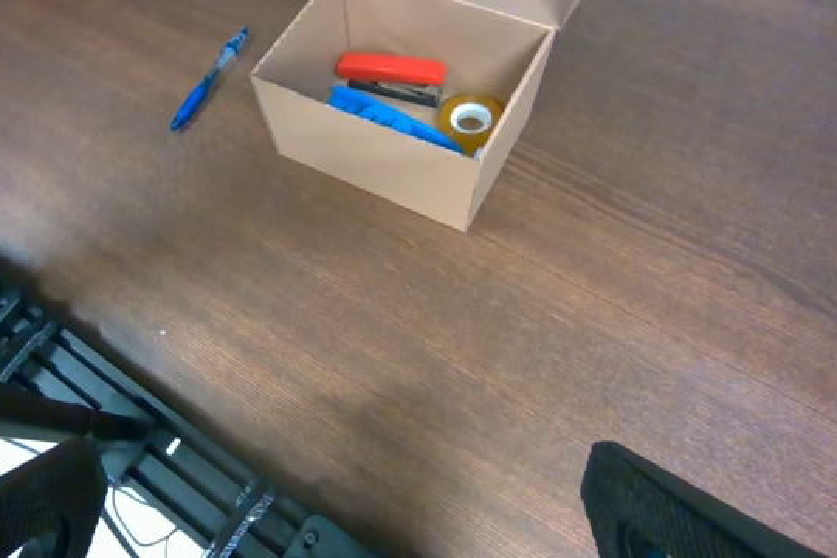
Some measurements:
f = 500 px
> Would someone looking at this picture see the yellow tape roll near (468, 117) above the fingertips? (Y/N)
Y
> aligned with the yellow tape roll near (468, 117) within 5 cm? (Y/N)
N
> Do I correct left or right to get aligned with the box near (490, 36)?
right
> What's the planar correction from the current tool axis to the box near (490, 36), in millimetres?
right: 114 mm and up: 80 mm
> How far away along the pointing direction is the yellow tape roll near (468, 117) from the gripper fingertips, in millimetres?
approximately 405 mm
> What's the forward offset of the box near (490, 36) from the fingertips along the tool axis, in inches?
approximately 15 in
